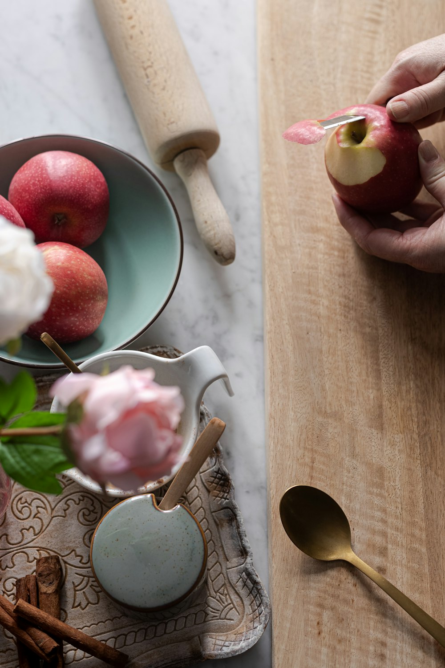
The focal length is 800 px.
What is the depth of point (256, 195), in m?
0.706
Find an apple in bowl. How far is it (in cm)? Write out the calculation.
Location: (71, 293)
Edge pixels: (69, 343), (71, 245)
Size in the image = √((71 - 69)² + (343 - 245)²) = 98 px
Physical size ≈ 7.3 cm
Depth = focal length × physical size / size in the image = 800 × 7.3 / 98 = 59.6 cm
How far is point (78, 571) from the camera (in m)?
0.586
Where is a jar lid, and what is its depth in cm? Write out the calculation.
Location: (147, 554)
Edge pixels: (91, 546), (205, 562)
Size in the image = √((205 - 91)² + (562 - 546)²) = 115 px
Physical size ≈ 8.1 cm
Depth = focal length × physical size / size in the image = 800 × 8.1 / 115 = 56.3 cm
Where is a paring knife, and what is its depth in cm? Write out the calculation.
Location: (339, 121)
Edge pixels: (320, 124), (364, 117)
Size in the image = √((364 - 320)² + (124 - 117)²) = 45 px
Physical size ≈ 3.4 cm
Depth = focal length × physical size / size in the image = 800 × 3.4 / 45 = 60.4 cm
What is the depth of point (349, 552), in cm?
58.9
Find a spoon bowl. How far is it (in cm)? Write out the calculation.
Location: (315, 523)
Edge pixels: (287, 490), (344, 558)
Size in the image = √((344 - 287)² + (558 - 490)²) = 89 px
Physical size ≈ 6.6 cm
Depth = focal length × physical size / size in the image = 800 × 6.6 / 89 = 59.3 cm
